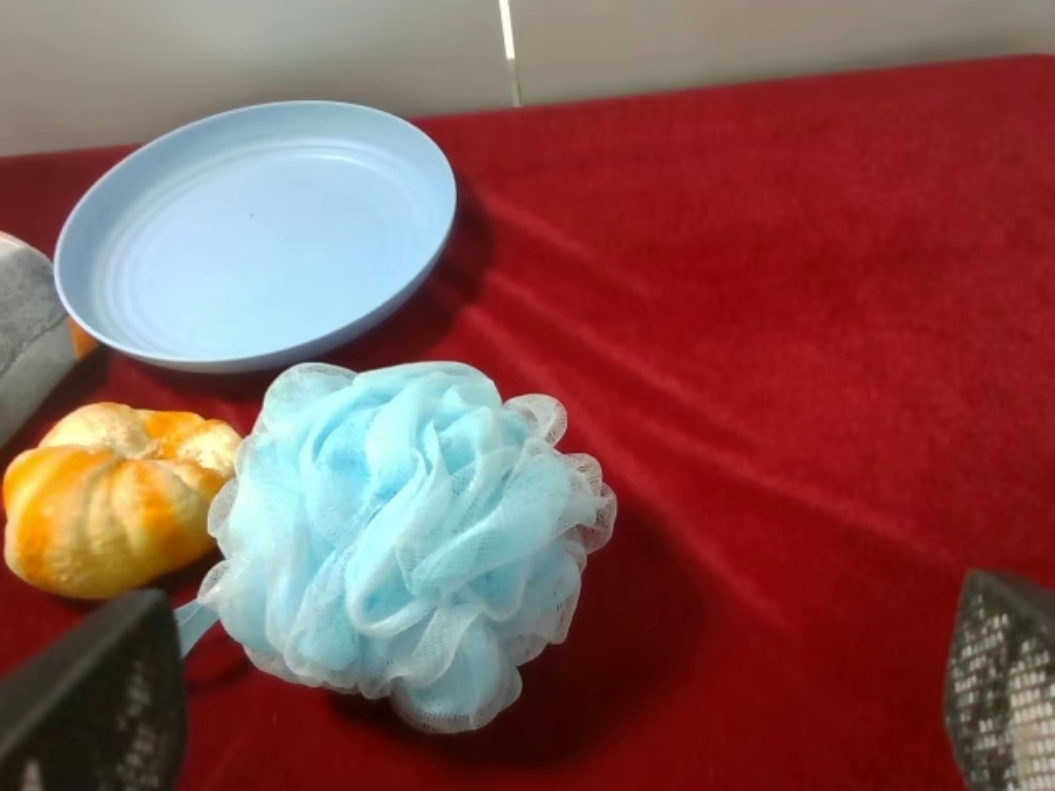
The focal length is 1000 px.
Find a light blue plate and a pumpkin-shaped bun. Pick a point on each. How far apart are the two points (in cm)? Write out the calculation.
Light blue plate: at (269, 229), depth ≈ 59.7 cm
Pumpkin-shaped bun: at (107, 501), depth ≈ 42.8 cm
Offset in the image plane ≈ 14.5 cm
Depth offset = 59.7 - 42.8 = 16.9 cm
Distance = √(offset in the image plane² + depth offset²) = √(14.5² + 16.9²) = 22.3 cm
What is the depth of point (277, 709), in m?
0.41
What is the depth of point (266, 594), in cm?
34.7
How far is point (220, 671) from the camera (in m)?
0.42
